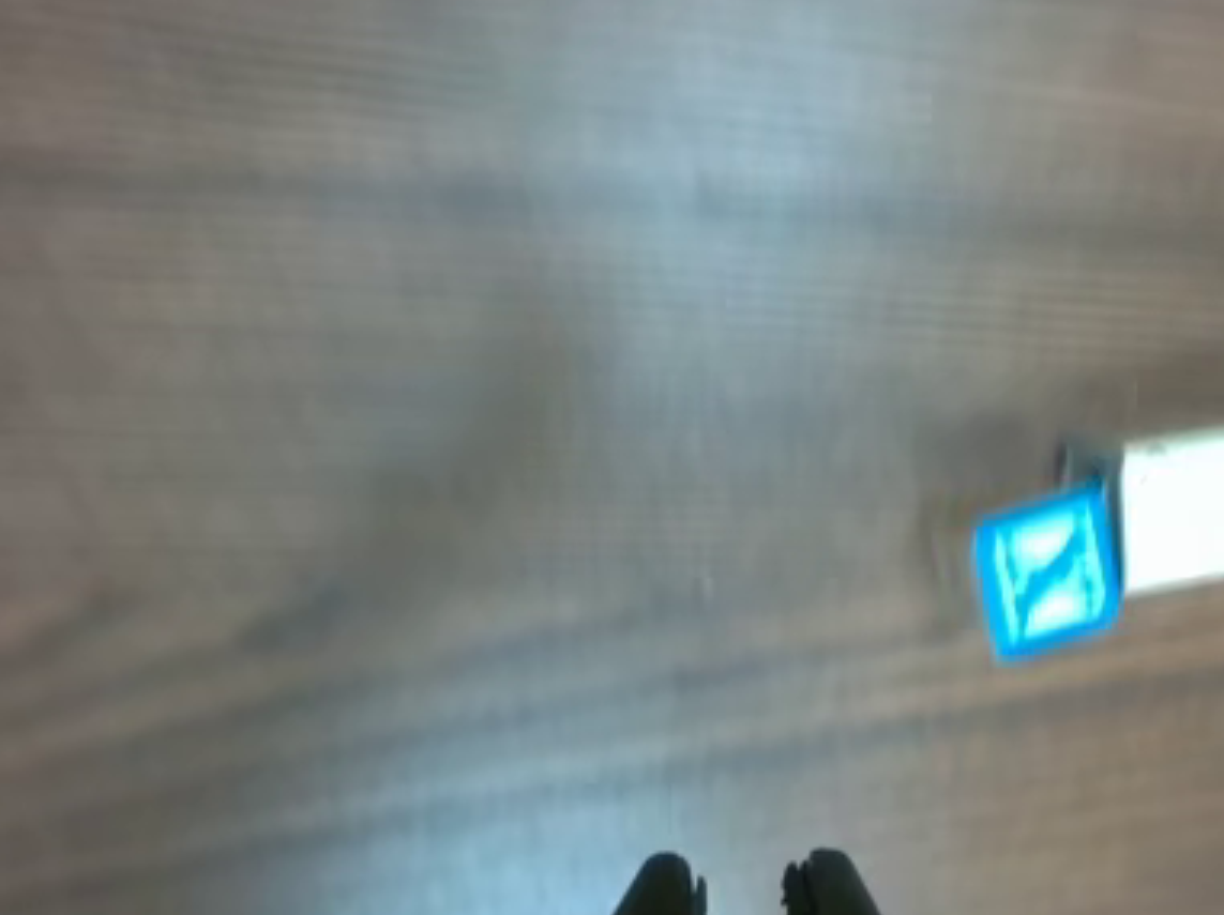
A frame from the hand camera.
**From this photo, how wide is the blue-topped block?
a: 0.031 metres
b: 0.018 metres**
a

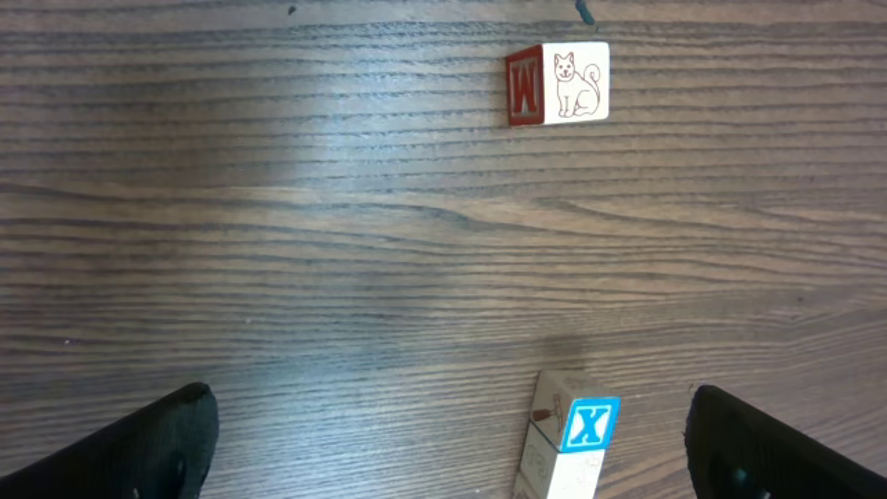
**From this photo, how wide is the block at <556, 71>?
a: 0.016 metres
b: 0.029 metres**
b

